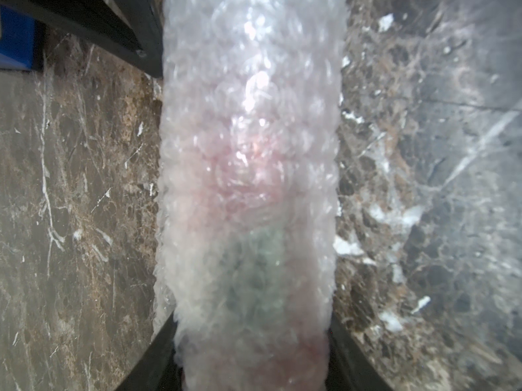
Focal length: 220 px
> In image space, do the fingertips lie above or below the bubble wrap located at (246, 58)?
below
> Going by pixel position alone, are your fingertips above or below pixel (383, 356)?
above
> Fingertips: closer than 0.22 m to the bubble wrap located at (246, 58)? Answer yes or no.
yes
